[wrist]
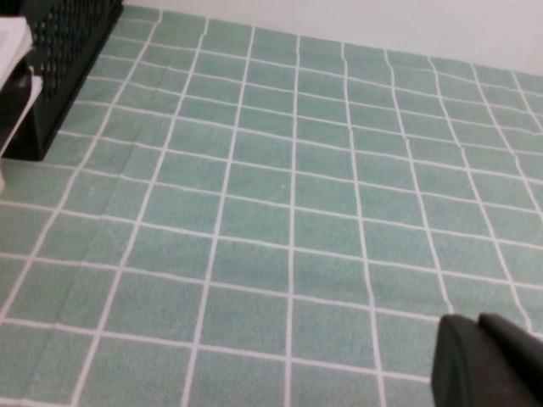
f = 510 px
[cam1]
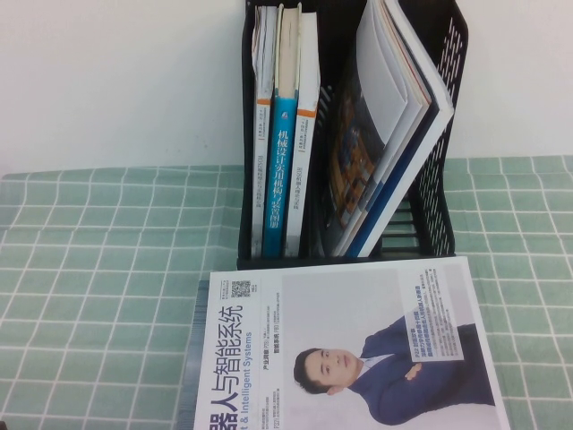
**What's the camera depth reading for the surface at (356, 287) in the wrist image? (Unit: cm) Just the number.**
30.9

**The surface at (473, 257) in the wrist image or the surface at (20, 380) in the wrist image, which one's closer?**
surface at (20, 380) in the wrist image

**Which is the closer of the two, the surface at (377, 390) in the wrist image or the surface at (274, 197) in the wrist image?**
surface at (377, 390) in the wrist image

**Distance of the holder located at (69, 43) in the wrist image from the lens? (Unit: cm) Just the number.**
35.8

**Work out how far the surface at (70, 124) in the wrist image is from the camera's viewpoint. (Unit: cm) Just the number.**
36.5

